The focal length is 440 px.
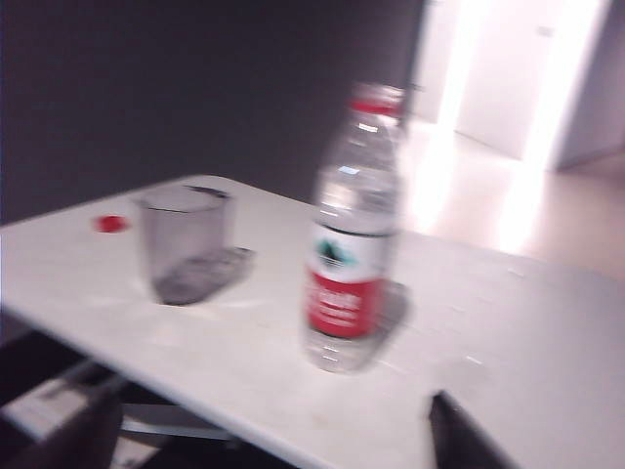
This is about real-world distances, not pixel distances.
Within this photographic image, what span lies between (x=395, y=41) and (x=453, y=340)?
2256 millimetres

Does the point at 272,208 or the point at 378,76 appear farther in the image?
the point at 378,76

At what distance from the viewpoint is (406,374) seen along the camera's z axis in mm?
382

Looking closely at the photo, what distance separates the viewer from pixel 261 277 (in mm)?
519

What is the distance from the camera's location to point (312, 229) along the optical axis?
671 mm

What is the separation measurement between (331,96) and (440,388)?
6.289 feet

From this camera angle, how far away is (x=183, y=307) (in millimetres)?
444

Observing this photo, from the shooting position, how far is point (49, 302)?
1.418ft

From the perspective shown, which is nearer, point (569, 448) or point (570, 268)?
point (569, 448)

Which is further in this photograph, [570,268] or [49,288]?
[570,268]

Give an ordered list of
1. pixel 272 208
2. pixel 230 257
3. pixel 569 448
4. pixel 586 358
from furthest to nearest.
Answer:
pixel 272 208 → pixel 230 257 → pixel 586 358 → pixel 569 448

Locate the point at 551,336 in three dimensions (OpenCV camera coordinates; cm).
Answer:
(24.0, 10.7, 46.0)

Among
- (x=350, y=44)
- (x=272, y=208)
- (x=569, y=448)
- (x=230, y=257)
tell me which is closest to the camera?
(x=569, y=448)

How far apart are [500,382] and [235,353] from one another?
0.753 ft

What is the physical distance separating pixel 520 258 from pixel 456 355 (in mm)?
288

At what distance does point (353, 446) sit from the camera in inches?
12.07

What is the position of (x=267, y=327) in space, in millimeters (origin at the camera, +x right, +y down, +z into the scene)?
(-49, 91, 426)

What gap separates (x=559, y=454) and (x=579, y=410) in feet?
0.202

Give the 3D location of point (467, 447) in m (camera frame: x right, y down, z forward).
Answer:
(0.032, 0.046, 0.095)

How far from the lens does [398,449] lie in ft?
1.009

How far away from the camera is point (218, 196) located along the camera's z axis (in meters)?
0.459

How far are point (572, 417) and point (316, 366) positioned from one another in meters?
0.207

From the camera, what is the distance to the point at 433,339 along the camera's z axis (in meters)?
0.435
